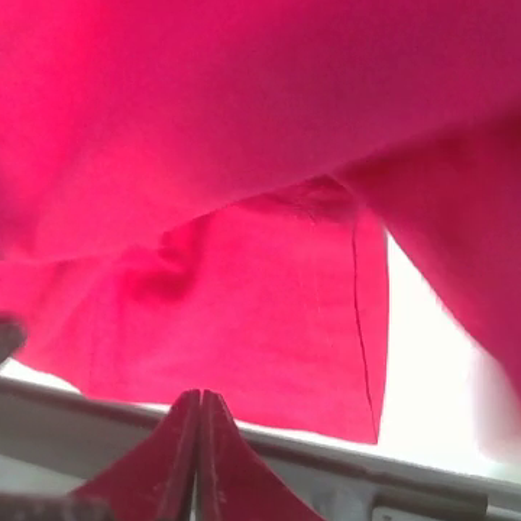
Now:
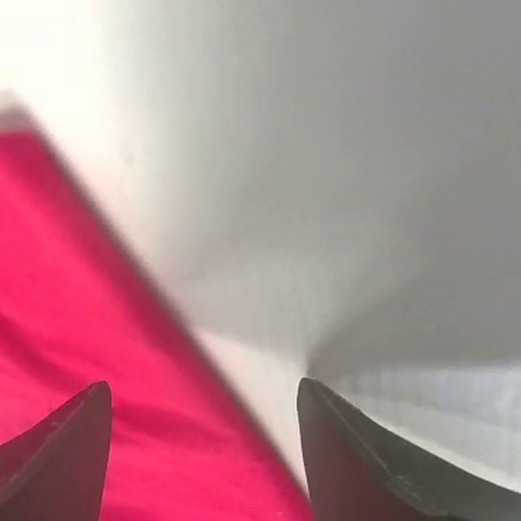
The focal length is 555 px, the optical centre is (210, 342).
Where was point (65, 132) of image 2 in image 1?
out of view
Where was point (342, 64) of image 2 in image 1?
out of view
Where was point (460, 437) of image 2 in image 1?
out of view
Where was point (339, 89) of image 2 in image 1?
out of view
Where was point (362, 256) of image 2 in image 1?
out of view
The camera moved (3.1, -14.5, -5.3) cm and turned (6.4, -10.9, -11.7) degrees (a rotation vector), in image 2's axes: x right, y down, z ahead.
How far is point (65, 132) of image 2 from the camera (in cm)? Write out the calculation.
In image 1: out of view, so can't triangulate
Estimated depth ≈ 14.8 cm
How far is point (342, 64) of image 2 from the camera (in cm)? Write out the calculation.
In image 1: out of view, so can't triangulate
Estimated depth ≈ 10.3 cm
